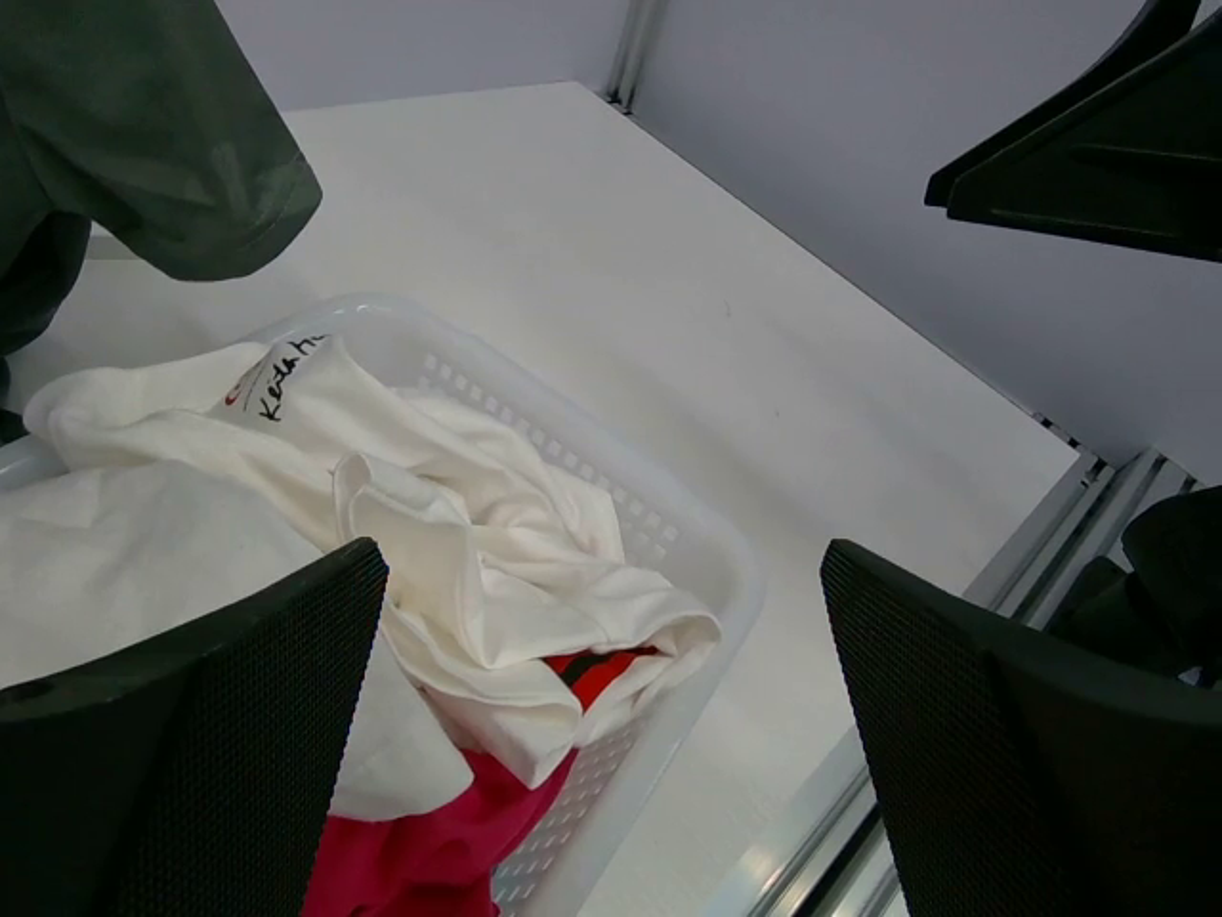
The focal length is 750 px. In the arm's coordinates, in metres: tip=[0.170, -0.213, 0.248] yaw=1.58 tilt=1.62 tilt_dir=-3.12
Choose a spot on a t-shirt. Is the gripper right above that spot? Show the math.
T-shirt: at (142, 128)
Going straight down, the gripper lands at: (499, 796)
Error right in the picture ≈ -0.175 m
Error up in the picture ≈ 0.198 m
Picture right, in the arm's axes = (cos(yaw), sin(yaw)) = (cos(1.58), sin(1.58)) = (-0.009, 1.000)
Picture up, in the arm's axes = (-sin(yaw), cos(yaw)) = (-1.000, -0.009)
Move = error right × picture right + error up × picture up = -0.175 × (-0.009, 1.000) + 0.198 × (-1.000, -0.009) = (-0.196, -0.177) m
Goal = tip + move = (0.170, -0.213) + (-0.196, -0.177) = (-0.026, -0.390) m
Distance to move = √((-0.196)² + (-0.177)²) = 0.264 m
Lined up (within 0.02 m)? 0.264 ≥ 0.02, so no
